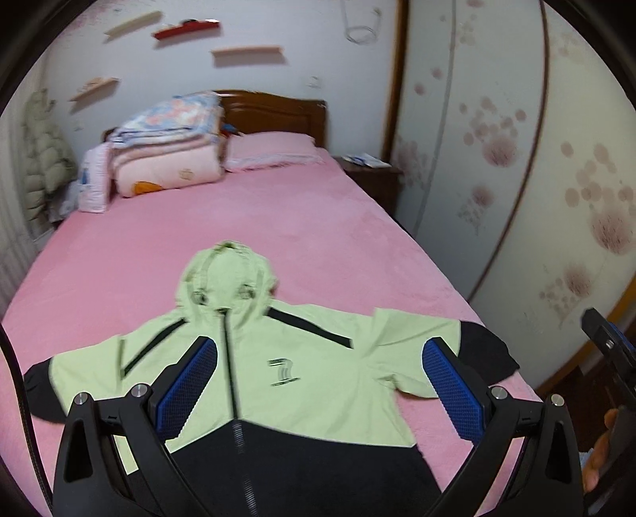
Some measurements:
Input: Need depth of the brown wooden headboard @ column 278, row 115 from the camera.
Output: The depth is 1480 mm.
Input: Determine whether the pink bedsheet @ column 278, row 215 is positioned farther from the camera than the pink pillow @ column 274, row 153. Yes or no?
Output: no
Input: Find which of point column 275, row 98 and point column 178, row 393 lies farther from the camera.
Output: Point column 275, row 98, by depth.
